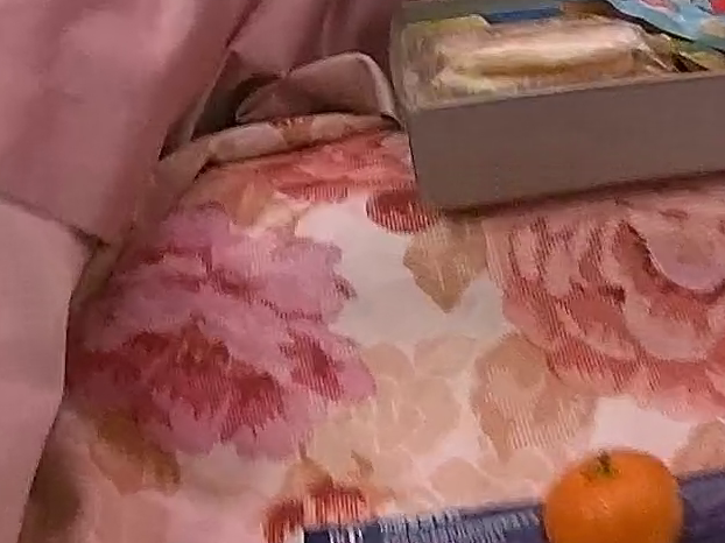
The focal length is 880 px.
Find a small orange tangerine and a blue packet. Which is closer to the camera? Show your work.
Small orange tangerine: pixel (616, 508), depth ≈ 21.7 cm
Blue packet: pixel (688, 19), depth ≈ 32.2 cm
Comparison: 21.7 < 32.2
Closer: small orange tangerine
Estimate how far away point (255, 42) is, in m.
0.35
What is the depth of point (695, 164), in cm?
28.7
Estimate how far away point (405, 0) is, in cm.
47.9
